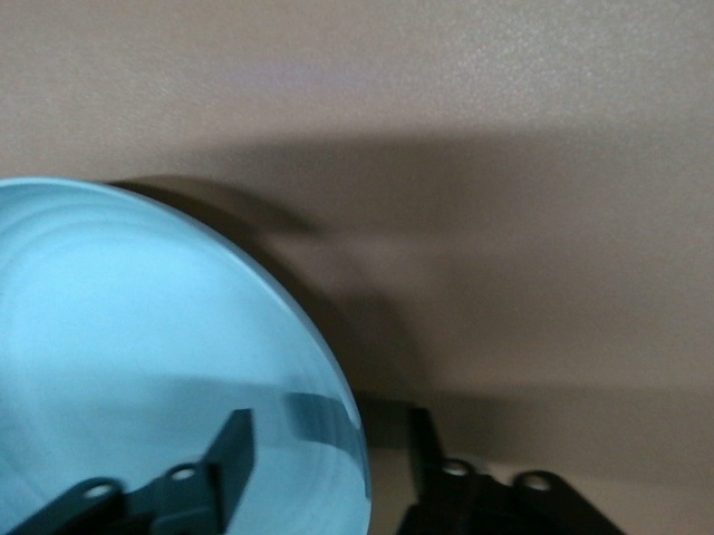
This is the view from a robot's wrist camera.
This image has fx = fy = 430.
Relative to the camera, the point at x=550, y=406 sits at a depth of 15.0 centimetres.
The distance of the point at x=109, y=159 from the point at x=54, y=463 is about 15.8 centimetres.
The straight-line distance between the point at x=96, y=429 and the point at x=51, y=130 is 13.5 centimetres.
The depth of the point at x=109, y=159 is 15.6 centimetres.
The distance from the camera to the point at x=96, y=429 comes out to 20.2 centimetres.
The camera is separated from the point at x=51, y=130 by 15.8 centimetres.
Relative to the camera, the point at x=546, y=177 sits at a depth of 12.7 centimetres.
